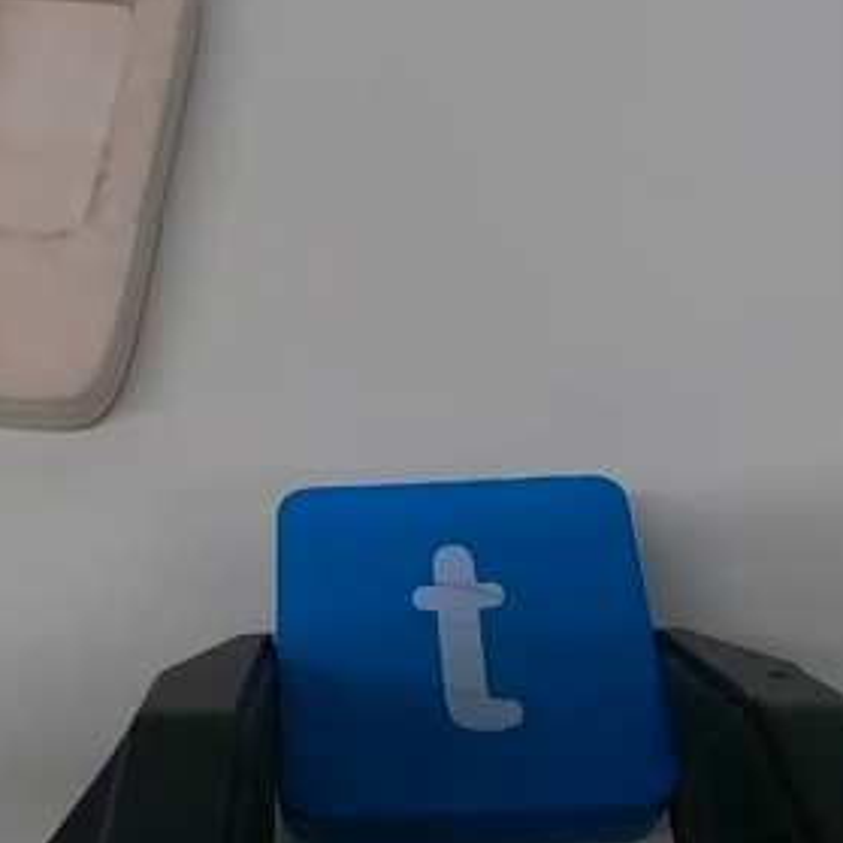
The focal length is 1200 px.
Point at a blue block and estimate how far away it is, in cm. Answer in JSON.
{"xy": [466, 654], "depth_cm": 9.7}
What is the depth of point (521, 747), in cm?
9.4
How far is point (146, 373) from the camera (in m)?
0.129
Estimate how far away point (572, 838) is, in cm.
9.8
